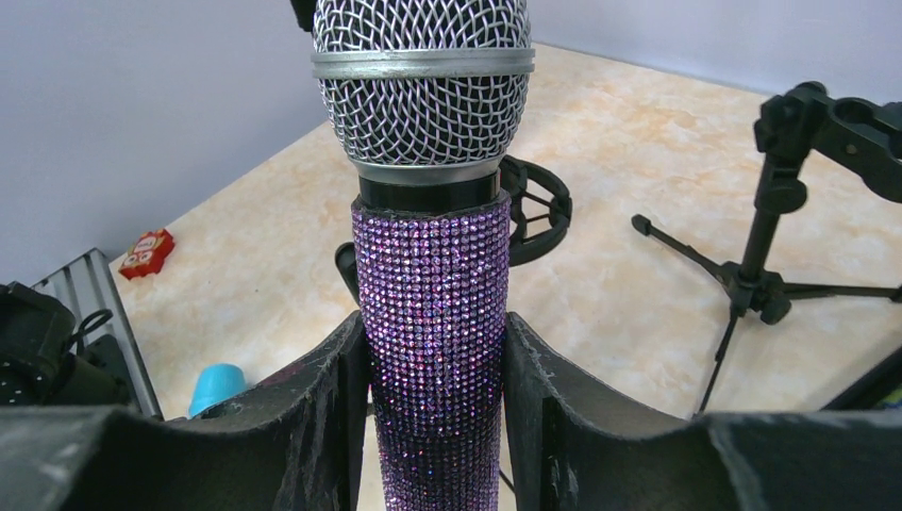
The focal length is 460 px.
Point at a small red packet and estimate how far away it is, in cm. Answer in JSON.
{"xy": [146, 254], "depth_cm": 59.2}
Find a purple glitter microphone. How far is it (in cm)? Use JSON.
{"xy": [432, 308], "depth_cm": 10.7}
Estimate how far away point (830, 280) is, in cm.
36.2
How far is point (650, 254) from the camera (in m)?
0.421
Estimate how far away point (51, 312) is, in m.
0.392
